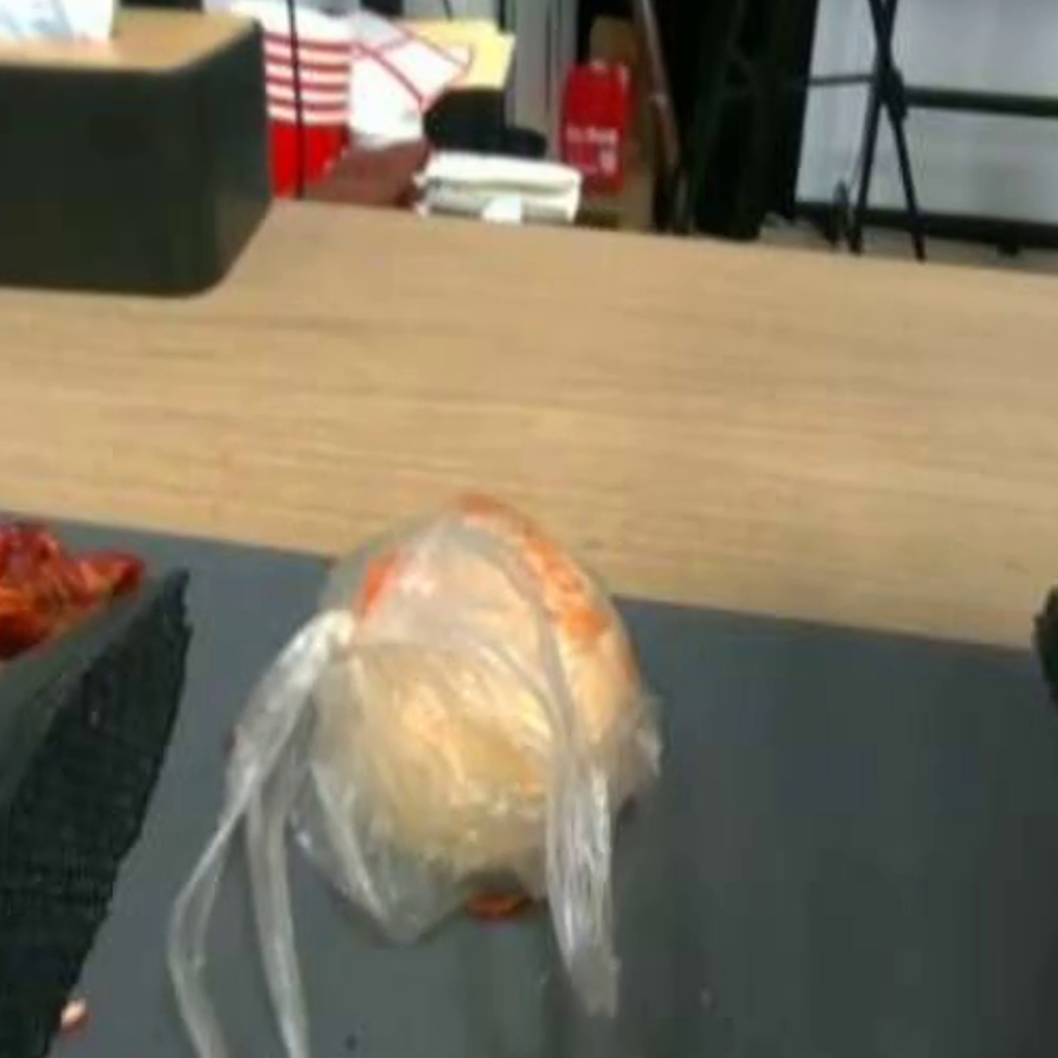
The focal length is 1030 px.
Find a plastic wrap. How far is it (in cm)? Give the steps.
Pixel: (447, 736)
Opposite edges: (171, 941), (646, 699)
Size in the image = √((646 - 171)² + (941 - 699)²) = 533 px
Real size ≈ 11.8 cm
Depth = focal length × real size / size in the image = 1030 × 11.8 / 533 = 22.8 cm
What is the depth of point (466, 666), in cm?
22.5
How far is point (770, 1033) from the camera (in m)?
0.223
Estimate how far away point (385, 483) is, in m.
0.367
